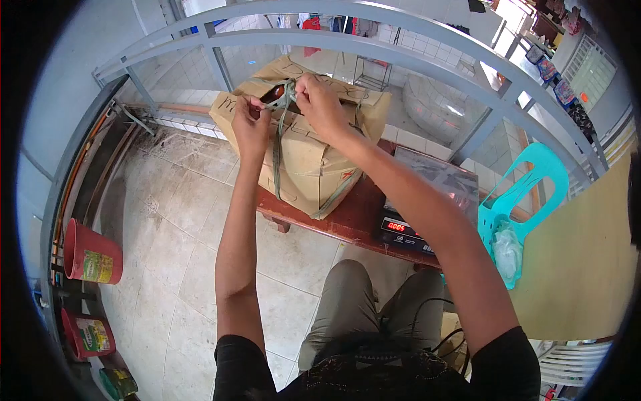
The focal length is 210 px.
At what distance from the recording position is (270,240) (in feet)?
3.434

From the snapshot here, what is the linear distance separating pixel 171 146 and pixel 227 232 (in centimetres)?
165.5

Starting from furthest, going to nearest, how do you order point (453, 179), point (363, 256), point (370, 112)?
point (363, 256), point (453, 179), point (370, 112)

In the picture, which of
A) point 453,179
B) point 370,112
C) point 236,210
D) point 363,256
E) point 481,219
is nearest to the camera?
point 236,210

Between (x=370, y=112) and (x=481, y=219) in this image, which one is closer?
(x=370, y=112)

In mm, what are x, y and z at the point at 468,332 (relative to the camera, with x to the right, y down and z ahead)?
(166, 162, 162)

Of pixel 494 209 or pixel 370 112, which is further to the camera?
pixel 494 209

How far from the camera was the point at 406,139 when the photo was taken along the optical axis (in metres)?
1.199

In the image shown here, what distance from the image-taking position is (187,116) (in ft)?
4.148

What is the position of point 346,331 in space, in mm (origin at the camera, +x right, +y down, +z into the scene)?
(43, 346, 443)

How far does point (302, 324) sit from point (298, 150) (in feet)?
2.992

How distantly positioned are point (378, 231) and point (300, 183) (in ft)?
1.072

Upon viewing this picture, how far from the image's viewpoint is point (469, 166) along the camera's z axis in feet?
3.816

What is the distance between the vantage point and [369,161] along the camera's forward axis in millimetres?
286

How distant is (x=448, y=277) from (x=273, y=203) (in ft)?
1.900

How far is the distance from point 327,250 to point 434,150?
3.021 feet

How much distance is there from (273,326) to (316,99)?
104.4cm

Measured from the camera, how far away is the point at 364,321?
0.470m

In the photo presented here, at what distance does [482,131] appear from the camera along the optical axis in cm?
168.3

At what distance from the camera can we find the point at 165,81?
1.597 meters

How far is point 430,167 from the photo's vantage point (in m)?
0.615

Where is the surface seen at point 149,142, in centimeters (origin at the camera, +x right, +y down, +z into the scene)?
(-177.1, -53.6, 137.7)
